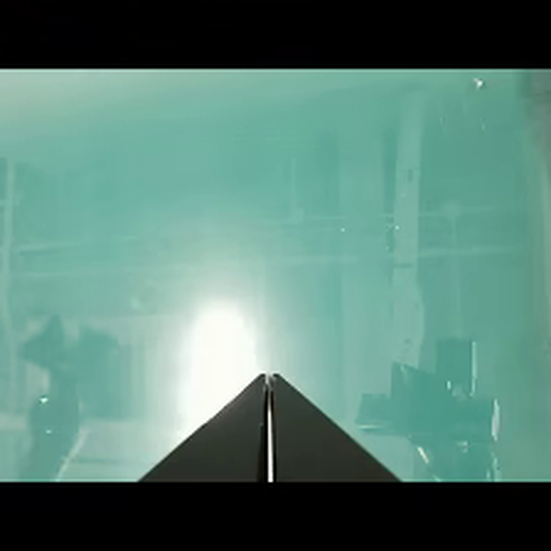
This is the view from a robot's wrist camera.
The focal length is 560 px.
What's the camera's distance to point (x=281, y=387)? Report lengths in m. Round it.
Its depth is about 0.15m.
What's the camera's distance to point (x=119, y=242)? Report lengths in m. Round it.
Its depth is about 0.39m.
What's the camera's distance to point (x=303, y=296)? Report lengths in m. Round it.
Its depth is about 0.34m.
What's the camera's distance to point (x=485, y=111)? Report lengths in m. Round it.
Its depth is about 0.32m.
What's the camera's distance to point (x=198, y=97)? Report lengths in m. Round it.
Its depth is about 0.38m.
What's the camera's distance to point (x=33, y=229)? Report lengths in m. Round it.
Its depth is about 0.41m.
